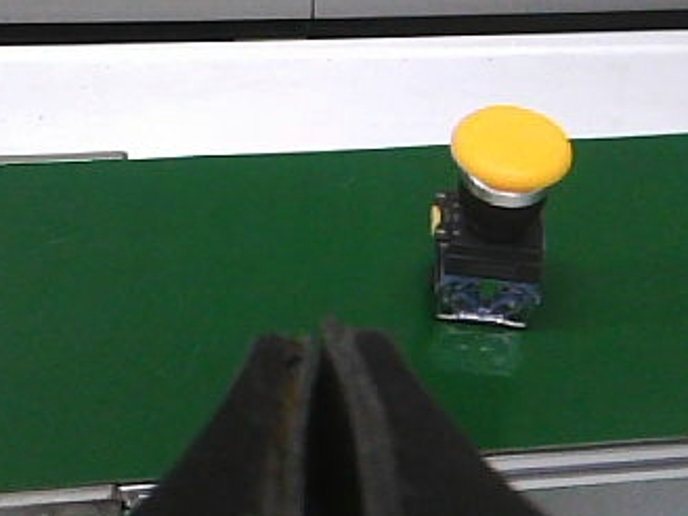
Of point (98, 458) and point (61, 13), point (98, 458) is higher.
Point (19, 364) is 0.069 meters above the work surface.
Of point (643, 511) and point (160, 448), point (643, 511) is lower.
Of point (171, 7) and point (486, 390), point (486, 390) is higher.
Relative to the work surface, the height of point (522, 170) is 0.132 meters.
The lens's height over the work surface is 0.353 meters.
